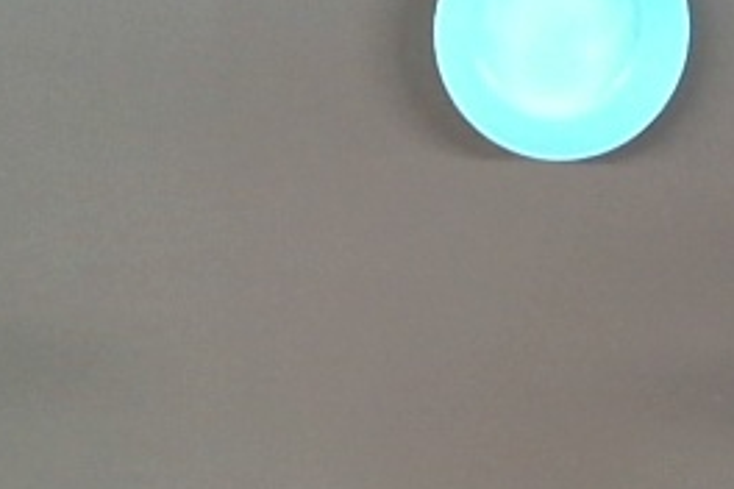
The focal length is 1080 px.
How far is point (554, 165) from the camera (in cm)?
56.5
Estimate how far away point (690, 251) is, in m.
0.580
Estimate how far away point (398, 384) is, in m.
0.601
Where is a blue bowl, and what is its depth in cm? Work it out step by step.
Position in the image: (563, 6)
Opposite edges: (435, 30), (688, 30)
Span in pixels = 688 − 435 = 253 px
Actual span ≈ 12.0 cm
Depth = focal length × actual span ÷ span in pixels = 1080 × 12.0 ÷ 253 = 51.2 cm
